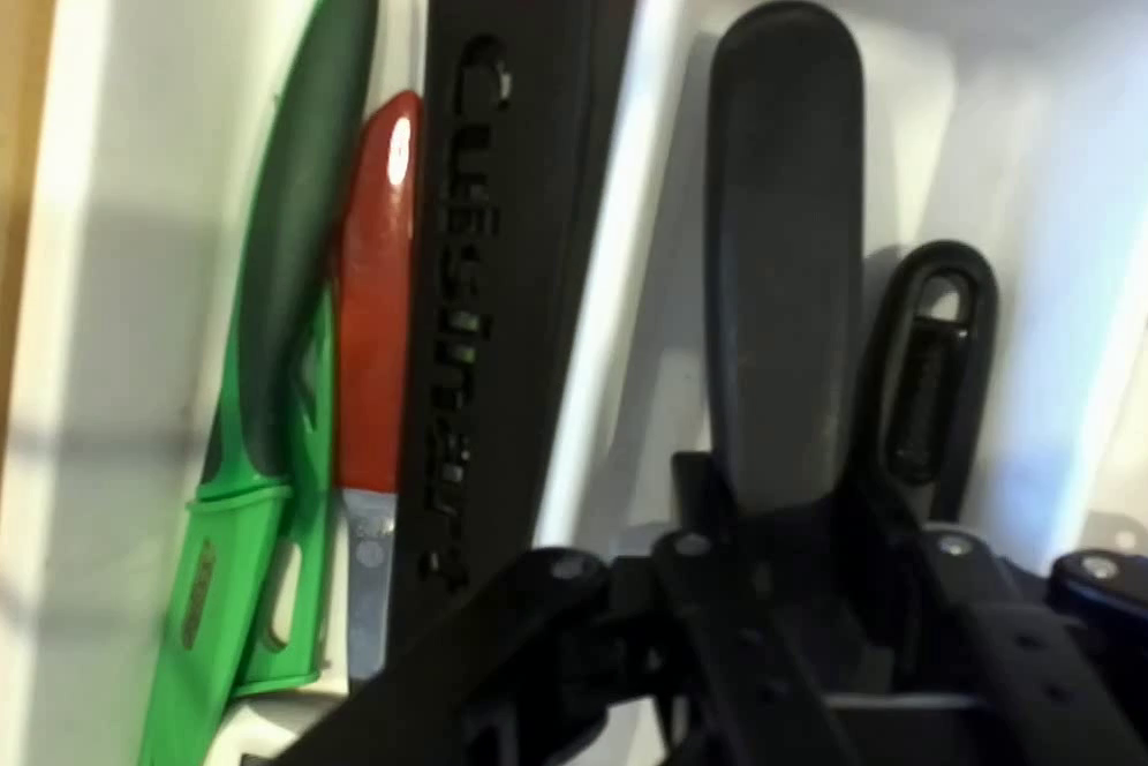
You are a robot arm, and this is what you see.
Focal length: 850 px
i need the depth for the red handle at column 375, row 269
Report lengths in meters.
Roughly 0.184 m.

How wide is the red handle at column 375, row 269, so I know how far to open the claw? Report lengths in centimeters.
I'd estimate 1.5 cm.

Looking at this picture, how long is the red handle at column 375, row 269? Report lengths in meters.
Estimated 0.083 m.

